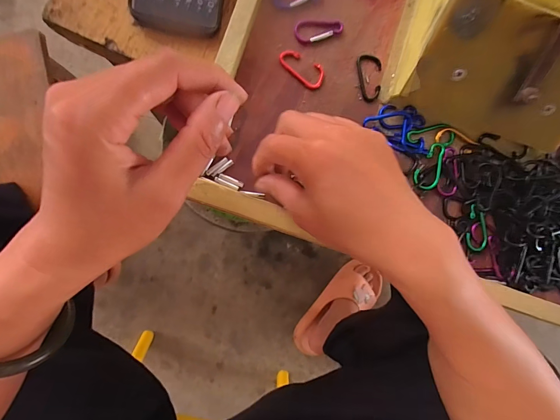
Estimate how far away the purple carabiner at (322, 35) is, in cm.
30.6
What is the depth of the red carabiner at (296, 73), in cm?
30.2
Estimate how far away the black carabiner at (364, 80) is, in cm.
30.9
